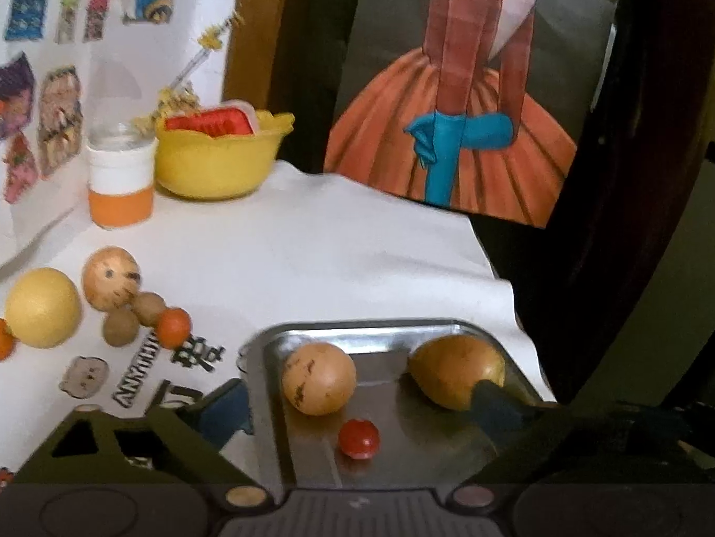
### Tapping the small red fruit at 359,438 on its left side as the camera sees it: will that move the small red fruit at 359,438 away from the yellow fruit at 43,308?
yes

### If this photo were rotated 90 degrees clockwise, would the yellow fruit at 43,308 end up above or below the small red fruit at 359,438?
above

